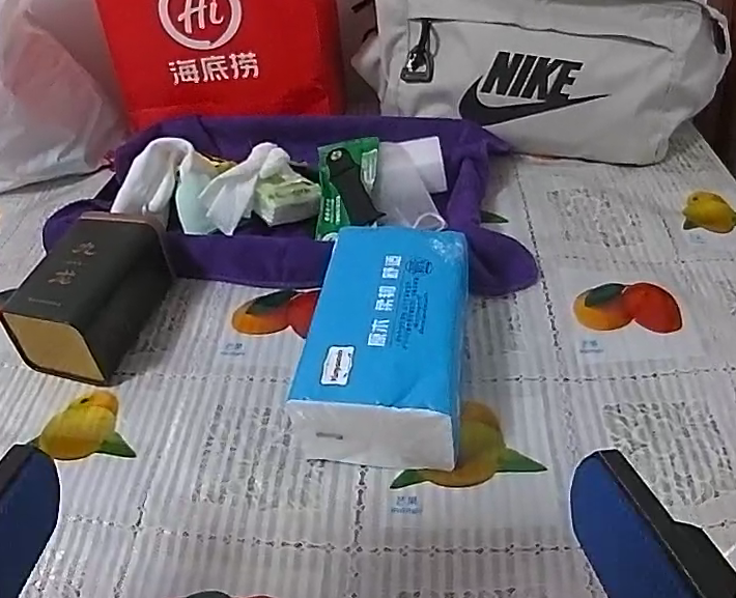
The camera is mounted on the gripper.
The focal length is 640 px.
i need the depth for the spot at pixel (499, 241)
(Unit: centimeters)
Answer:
About 46.5 cm
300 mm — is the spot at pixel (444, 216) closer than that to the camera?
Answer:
No
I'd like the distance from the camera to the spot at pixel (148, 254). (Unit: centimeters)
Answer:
About 44.9 cm
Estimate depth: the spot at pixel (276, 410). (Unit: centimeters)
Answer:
About 39.7 cm
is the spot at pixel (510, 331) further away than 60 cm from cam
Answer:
No
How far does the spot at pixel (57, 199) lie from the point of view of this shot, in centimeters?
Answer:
About 61.4 cm
